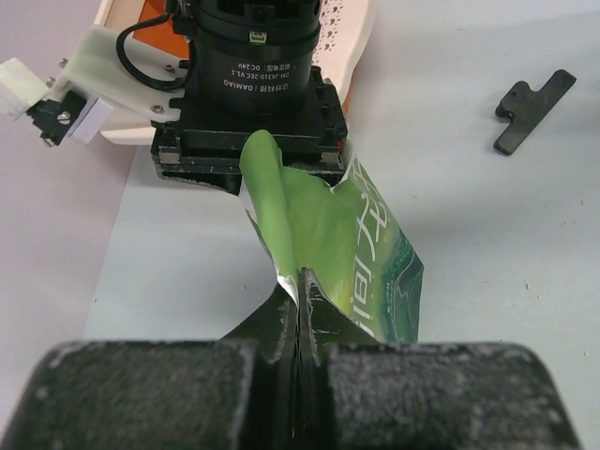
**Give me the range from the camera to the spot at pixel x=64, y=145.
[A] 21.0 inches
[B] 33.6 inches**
[A]

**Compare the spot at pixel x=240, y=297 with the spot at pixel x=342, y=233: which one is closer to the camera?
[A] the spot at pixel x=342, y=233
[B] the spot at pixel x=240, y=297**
[A]

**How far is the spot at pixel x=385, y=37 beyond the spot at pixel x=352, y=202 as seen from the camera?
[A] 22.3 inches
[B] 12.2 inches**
[B]

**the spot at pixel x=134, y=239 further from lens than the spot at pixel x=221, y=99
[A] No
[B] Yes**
[B]

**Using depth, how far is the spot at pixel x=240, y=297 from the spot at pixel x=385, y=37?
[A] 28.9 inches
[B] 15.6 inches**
[B]

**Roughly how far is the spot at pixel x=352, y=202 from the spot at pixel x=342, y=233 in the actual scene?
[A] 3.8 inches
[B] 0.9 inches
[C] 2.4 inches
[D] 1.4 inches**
[B]

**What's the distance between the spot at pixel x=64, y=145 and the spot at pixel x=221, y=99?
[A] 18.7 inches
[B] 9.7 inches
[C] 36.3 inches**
[A]

